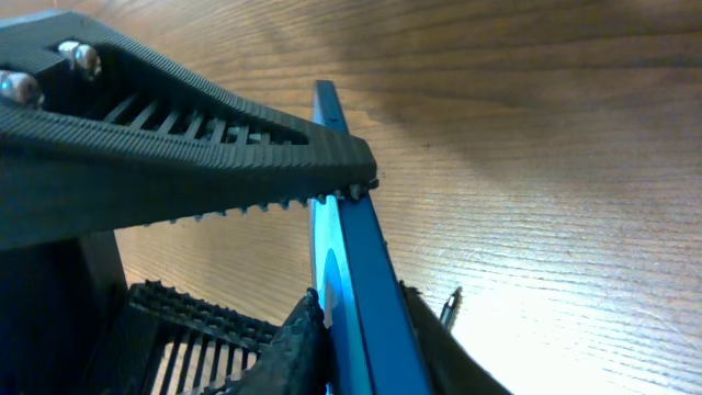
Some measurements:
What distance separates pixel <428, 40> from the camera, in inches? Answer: 9.1
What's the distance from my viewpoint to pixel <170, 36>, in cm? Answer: 43.3
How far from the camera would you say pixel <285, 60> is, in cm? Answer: 31.1
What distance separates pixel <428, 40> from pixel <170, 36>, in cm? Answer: 35.0
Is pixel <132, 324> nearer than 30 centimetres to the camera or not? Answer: yep
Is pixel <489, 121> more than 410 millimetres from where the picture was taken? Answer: nope
